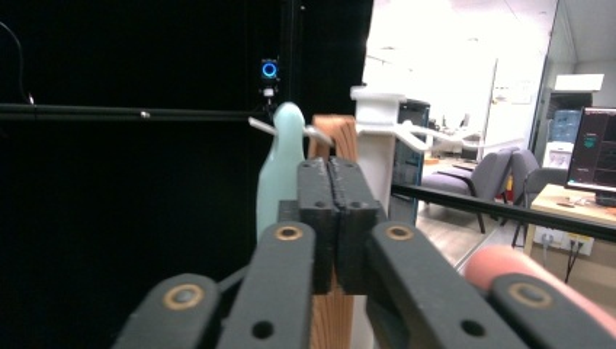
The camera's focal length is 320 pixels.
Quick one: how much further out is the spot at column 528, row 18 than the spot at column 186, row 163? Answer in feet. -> Around 9.1 feet deeper.
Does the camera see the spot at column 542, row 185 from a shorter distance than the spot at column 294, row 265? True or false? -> False
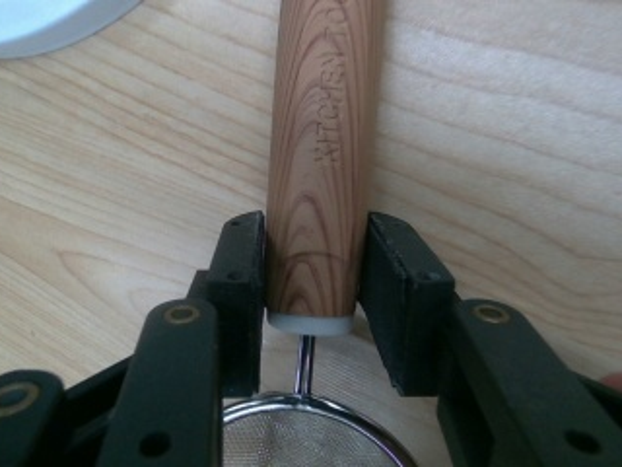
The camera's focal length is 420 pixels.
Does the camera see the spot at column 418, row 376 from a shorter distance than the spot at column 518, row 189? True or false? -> True
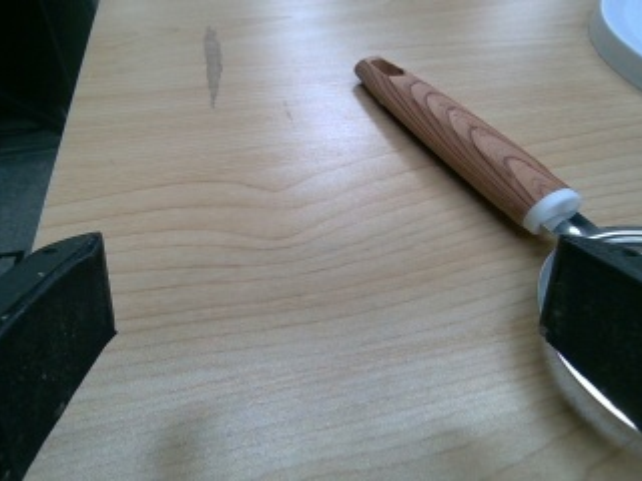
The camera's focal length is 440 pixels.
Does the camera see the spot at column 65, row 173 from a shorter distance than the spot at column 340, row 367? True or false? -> False
